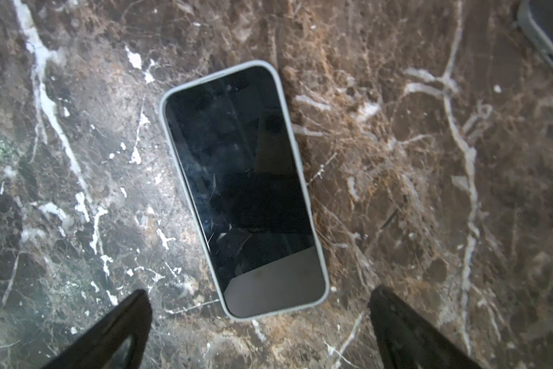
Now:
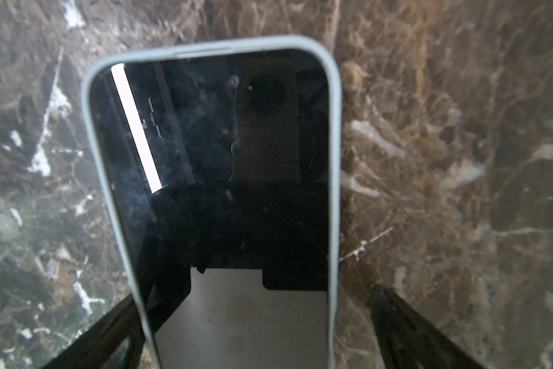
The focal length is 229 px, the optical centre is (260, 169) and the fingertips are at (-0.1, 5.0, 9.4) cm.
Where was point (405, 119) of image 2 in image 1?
[324, 88]
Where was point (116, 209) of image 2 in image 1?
[179, 171]
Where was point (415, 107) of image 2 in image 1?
[327, 81]
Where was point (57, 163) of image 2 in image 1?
[144, 155]
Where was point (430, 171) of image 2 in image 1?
[347, 114]
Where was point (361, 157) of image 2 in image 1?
[306, 114]
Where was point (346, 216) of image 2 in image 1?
[307, 151]
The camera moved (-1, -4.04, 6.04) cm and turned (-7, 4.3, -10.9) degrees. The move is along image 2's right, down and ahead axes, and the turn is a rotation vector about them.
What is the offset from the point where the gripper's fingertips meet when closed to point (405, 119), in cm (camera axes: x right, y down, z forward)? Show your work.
Match in image 1: (324, 88)
Lens distortion: small
Without the rotation = (324, 88) rotated by (7, -4.3, 10.9) degrees = (326, 70)
Disparity in x = 326 - 405 = -79 px
Pixels from centre = 326 - 260 = 66 px
Depth = (focal length * move right - pixels from centre * move ahead) / disparity = (229 * (-1) - 66 * 6.04) / (-79) = (-229 - 398.64) / (-79) = -627.64 / (-79) = 7.9 cm
Right of the camera = (x - centre x) * depth / focal length = (405 - 260) * 7.9 / 229 = 5.0 cm
Down from the camera = (y - centre y) * depth / focal length = (119 - 169) * 7.9 / 229 = -1.7 cm
From the fingertips = (right, down, depth) - fingertips = (5.0, -1.7, 7.9) - (-0.1, 5.0, 9.4) = (5.1, -6.7, -1.5) cm
Is that point where the fingertips would close? no
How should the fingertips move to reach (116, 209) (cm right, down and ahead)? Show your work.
Match in image 1: (179, 171)
Lens distortion: small
Without the rotation = (179, 171) rotated by (7, -4.3, 10.9) degrees = (162, 125)
Disparity in y = 125 - 209 = -84 px
Pixels from centre = 125 - 169 = -44 px
Depth = (focal length * move down - pixels from centre * move ahead) / disparity = (229 * (-4.04) - (-44) * 6.04) / (-84) = (-925.16 - (-265.76)) / (-84) = -659.4 / (-84) = 7.8 cm
Right of the camera = (x - centre x) * depth / focal length = (116 - 260) * 7.8 / 229 = -4.9 cm
Down from the camera = (y - centre y) * depth / focal length = (209 - 169) * 7.8 / 229 = 1.4 cm
From the fingertips = (right, down, depth) - fingertips = (-4.9, 1.4, 7.8) - (-0.1, 5.0, 9.4) = (-4.8, -3.6, -1.6) cm
Is that point where the fingertips would close? no
